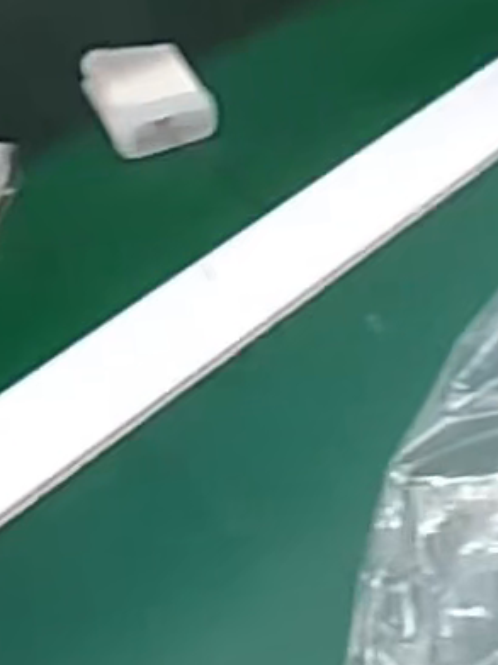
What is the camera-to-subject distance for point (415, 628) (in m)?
0.346

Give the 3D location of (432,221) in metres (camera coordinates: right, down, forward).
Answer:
(0.075, -0.045, 0.477)

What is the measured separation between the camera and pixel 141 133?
0.499 meters

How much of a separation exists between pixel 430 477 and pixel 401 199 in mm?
175

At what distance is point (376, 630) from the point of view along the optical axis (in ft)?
1.134

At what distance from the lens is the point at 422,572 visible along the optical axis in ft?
1.181

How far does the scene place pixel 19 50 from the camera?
2.209ft

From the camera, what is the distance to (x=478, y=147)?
530mm

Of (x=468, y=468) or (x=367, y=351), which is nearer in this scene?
(x=468, y=468)

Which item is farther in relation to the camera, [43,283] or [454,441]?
[43,283]

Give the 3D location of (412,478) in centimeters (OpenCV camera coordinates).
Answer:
(5.5, 4.9, 38.4)

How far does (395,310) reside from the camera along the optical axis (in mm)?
441

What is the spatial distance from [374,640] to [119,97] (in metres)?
0.260

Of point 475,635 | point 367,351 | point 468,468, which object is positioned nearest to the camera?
point 475,635

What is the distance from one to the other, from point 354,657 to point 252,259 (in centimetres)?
22.1

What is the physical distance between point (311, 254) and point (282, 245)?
1.3 centimetres

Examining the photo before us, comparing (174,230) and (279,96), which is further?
(279,96)

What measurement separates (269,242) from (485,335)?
140mm

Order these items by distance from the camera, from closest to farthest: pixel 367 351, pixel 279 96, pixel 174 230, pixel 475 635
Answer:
1. pixel 475 635
2. pixel 367 351
3. pixel 174 230
4. pixel 279 96

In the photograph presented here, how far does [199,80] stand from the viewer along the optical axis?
0.513 metres

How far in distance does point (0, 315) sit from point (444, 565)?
0.651 feet

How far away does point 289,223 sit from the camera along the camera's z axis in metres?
0.522

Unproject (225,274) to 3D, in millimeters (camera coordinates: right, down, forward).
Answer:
(-10, -24, 517)
